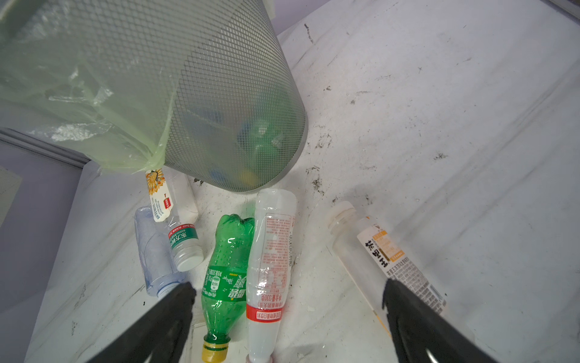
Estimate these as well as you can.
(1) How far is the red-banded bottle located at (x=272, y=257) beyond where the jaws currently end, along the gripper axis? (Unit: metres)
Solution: ~0.114 m.
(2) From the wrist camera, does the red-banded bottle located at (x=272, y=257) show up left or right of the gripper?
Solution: Left.
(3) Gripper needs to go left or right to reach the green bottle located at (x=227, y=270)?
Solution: Left.
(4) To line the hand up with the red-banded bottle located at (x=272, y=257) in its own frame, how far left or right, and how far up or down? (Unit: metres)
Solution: Left by 0.019 m; down by 0.099 m.
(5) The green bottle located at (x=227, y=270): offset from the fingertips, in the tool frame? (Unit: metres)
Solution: Left by 0.076 m; down by 0.127 m; forward by 0.118 m.
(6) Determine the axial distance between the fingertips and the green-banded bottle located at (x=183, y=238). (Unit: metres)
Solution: ~0.185 m.
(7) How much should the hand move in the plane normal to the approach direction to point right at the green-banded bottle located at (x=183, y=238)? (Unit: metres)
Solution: Left by 0.166 m; down by 0.138 m.
